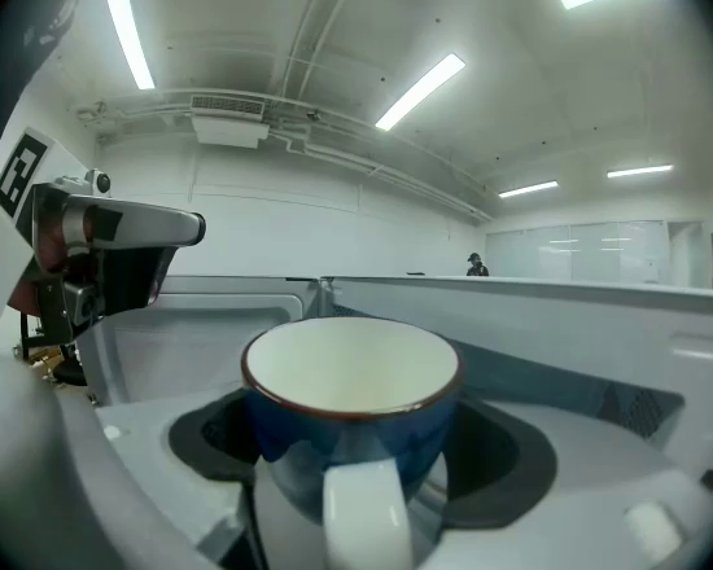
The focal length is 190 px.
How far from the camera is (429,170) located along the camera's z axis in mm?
4025

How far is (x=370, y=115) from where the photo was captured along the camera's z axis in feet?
8.966

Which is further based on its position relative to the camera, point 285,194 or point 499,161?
point 499,161

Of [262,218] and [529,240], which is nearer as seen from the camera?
[262,218]

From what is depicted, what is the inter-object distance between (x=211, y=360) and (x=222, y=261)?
2.937 metres

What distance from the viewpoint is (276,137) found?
2.452 meters

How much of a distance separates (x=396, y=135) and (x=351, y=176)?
1152 mm

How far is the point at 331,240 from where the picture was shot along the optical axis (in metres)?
3.230

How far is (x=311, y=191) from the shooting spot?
9.933 ft

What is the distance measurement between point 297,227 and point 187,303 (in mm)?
3023

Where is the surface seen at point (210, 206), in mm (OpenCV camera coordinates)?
(-2137, -1161, 2368)

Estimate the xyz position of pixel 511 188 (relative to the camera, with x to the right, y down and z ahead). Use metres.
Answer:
(4.039, -2.524, 4.041)

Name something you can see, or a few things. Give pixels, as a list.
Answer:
- cup (354, 397)

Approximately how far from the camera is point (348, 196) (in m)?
3.321

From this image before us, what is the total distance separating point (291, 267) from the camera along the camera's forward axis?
296.4 cm

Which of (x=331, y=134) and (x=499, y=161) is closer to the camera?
(x=331, y=134)

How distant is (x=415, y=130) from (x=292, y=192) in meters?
2.599

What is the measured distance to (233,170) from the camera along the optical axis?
245.8cm
